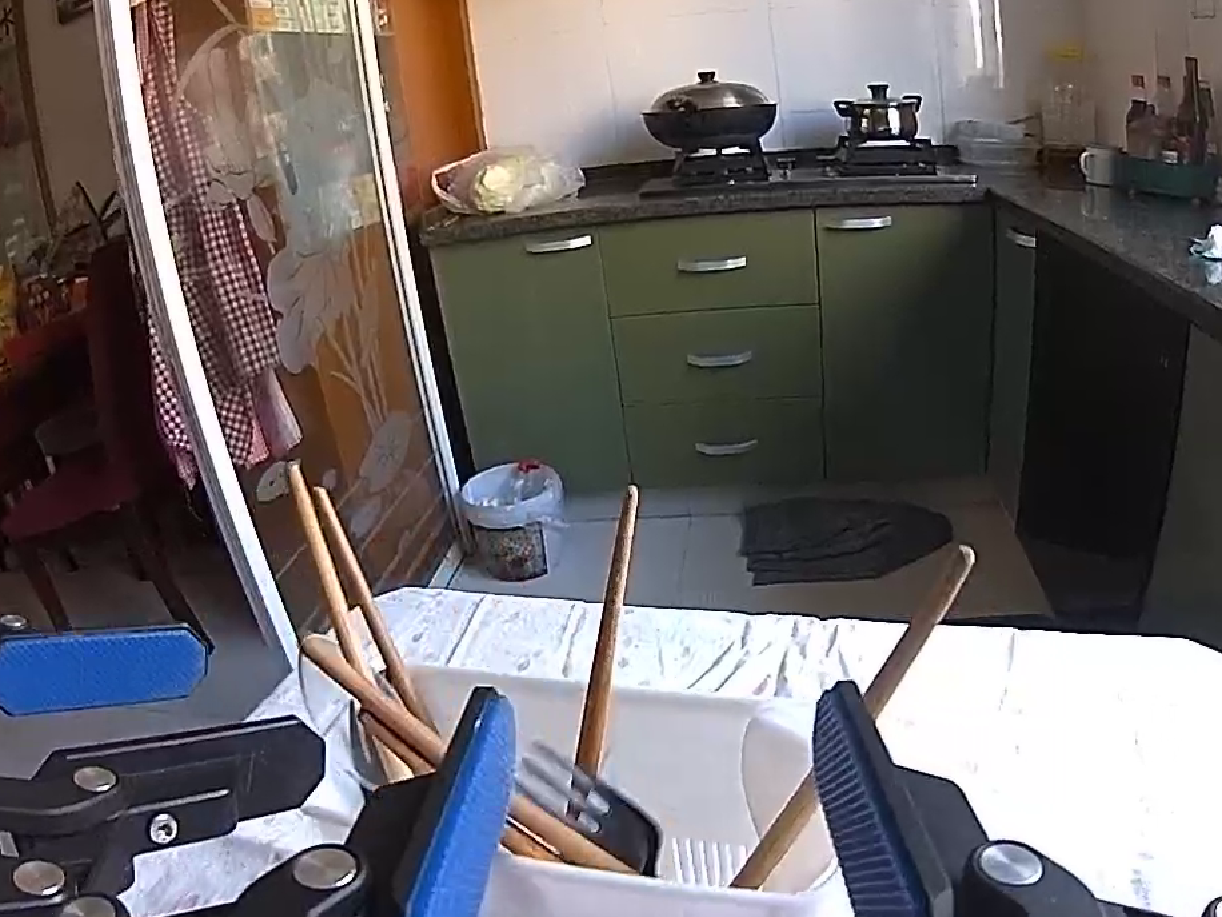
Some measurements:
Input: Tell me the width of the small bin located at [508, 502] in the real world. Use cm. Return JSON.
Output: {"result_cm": 21.0}
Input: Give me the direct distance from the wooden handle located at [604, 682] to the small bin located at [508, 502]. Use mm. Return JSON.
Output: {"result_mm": 1758}
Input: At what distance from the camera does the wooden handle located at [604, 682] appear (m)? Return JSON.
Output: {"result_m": 0.215}
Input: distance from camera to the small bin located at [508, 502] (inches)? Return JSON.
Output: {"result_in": 76.4}
